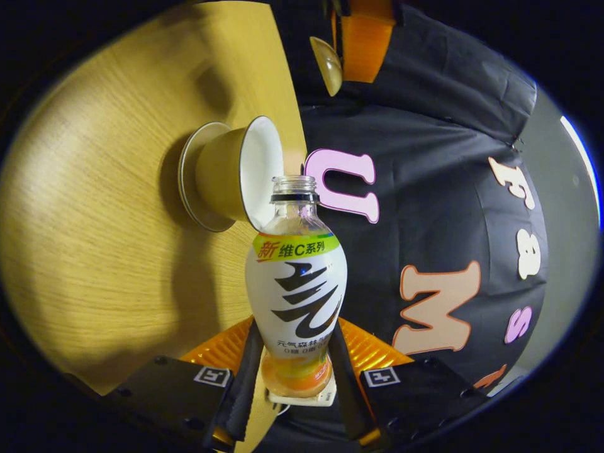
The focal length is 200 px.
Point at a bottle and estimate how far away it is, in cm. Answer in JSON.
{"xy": [296, 271], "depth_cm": 9.1}
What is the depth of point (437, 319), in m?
0.51
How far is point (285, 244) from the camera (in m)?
0.10
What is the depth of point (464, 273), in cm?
54.7
